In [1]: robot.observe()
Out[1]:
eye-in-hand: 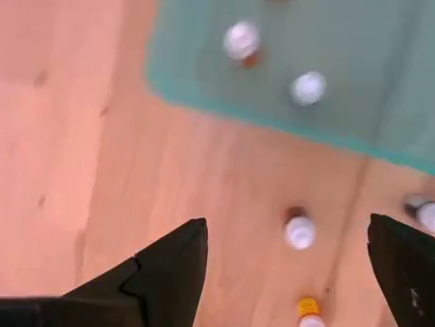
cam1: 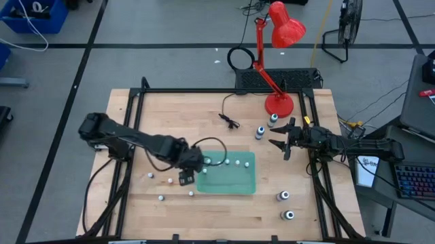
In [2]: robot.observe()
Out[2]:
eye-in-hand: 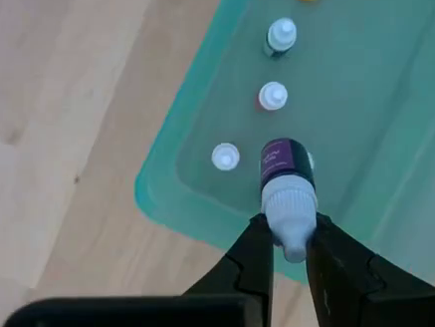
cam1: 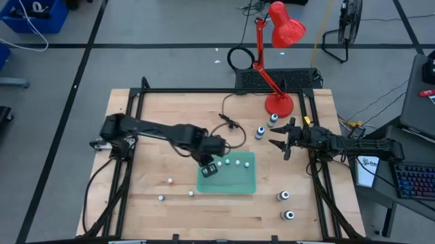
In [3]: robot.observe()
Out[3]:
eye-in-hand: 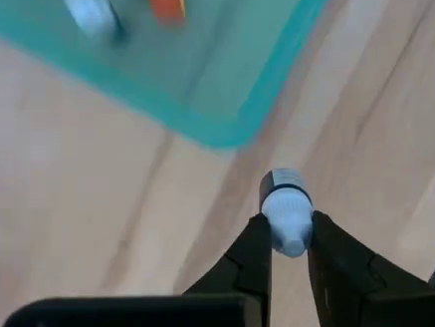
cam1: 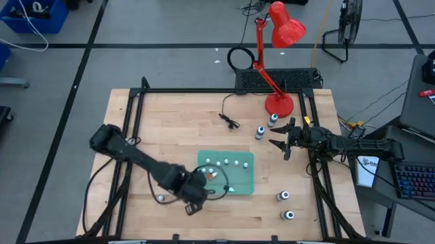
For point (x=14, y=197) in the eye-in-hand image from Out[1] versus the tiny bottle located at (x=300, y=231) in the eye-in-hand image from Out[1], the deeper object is point (x=14, y=197) in the eye-in-hand image from Out[1].
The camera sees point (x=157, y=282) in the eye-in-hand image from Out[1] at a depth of 68 millimeters.
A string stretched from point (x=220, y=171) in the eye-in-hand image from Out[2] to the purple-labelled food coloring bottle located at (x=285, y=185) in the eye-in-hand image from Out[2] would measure 153 millimeters.
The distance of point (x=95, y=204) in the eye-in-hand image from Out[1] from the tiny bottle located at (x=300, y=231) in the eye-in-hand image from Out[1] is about 155 millimeters.
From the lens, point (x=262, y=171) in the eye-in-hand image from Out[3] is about 226 millimeters away.
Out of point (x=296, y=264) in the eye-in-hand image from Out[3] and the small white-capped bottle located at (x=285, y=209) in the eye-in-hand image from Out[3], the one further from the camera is point (x=296, y=264) in the eye-in-hand image from Out[3].
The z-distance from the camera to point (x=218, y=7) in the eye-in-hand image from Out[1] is 234 millimeters.
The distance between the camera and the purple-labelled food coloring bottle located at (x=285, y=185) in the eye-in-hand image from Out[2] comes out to 102 millimeters.
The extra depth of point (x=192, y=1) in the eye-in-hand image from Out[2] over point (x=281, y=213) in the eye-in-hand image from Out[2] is 149 millimeters.
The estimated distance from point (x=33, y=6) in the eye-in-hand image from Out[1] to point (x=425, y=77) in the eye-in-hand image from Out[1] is 292 millimeters.
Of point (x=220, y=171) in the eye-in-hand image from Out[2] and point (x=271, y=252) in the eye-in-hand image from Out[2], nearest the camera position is point (x=271, y=252) in the eye-in-hand image from Out[2].
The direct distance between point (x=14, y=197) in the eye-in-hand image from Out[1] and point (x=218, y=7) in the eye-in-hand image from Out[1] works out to 212 millimeters.
